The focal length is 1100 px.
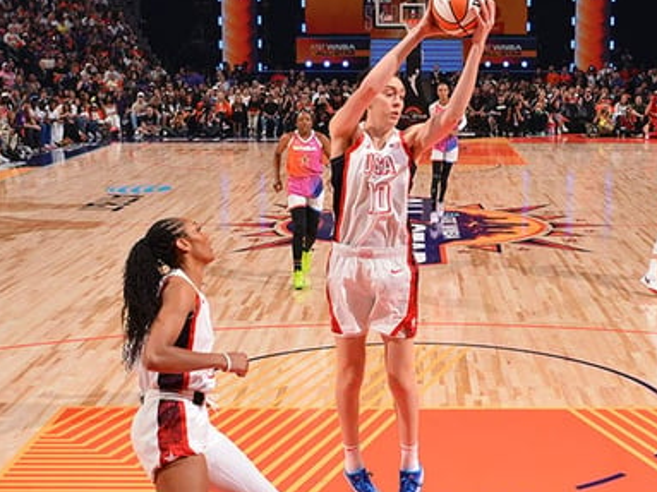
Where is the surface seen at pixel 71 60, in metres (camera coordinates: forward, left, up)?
(31.86, 7.29, 5.28)

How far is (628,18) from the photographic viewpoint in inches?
1350

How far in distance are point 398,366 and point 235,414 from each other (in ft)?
7.94

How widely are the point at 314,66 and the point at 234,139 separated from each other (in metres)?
5.96

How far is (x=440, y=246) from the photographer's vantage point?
12.9 m

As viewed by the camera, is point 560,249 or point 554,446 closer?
point 554,446

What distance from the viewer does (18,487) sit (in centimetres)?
580

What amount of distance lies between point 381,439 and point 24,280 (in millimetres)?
6125

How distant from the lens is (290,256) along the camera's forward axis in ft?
41.0

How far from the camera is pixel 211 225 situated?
14625 mm

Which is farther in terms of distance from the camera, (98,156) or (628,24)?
(628,24)

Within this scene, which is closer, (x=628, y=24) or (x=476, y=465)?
(x=476, y=465)

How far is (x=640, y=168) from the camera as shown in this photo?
2087cm

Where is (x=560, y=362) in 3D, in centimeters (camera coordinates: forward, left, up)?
(795, -170, -85)

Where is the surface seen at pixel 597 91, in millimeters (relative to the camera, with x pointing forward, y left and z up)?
(30828, -7681, 4407)

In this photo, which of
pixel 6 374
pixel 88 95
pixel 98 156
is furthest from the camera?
pixel 88 95

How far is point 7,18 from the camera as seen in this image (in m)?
32.1

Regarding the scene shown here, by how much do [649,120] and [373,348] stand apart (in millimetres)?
21436

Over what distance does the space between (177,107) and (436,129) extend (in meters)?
26.4

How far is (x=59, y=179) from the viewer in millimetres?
20304

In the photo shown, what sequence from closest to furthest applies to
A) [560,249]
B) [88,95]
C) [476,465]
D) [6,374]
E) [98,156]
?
[476,465], [6,374], [560,249], [98,156], [88,95]

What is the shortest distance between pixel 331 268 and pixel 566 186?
1416cm

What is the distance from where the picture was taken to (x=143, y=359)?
3.84 metres
